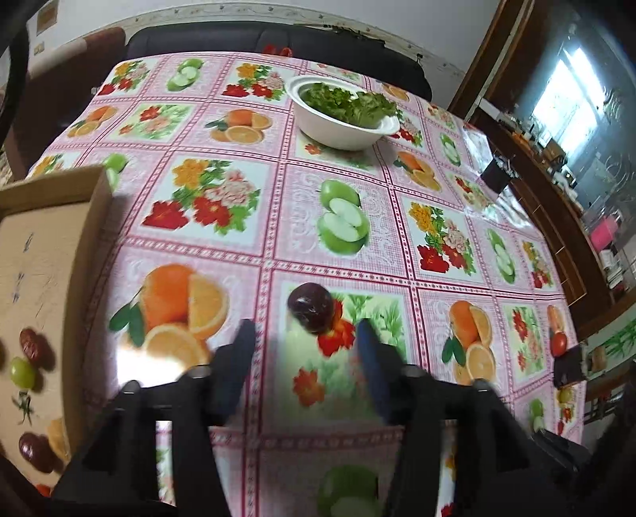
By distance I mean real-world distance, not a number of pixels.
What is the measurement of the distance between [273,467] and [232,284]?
0.121m

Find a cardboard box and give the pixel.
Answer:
(47,254)

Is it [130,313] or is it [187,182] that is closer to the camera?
[130,313]

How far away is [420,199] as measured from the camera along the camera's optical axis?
26.4 centimetres

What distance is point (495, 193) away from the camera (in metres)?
0.363

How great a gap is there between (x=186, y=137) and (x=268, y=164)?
109 millimetres

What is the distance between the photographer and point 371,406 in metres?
0.135

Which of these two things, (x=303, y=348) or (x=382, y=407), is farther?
(x=303, y=348)

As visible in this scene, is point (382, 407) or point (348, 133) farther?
point (348, 133)

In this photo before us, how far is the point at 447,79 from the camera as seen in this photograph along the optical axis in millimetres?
1044

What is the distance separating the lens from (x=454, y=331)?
0.589 feet

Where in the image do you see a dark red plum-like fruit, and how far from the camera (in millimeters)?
(311, 306), 144 millimeters

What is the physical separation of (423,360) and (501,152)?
1.208 metres

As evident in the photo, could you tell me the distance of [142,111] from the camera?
0.241 metres

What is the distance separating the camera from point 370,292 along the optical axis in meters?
0.182

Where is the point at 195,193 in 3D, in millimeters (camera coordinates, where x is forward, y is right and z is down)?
(192, -95, -59)

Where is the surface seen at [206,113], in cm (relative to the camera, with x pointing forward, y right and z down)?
(26.1, -13.1, -19.4)

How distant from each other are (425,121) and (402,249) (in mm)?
340

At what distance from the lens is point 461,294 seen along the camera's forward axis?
20.4 centimetres
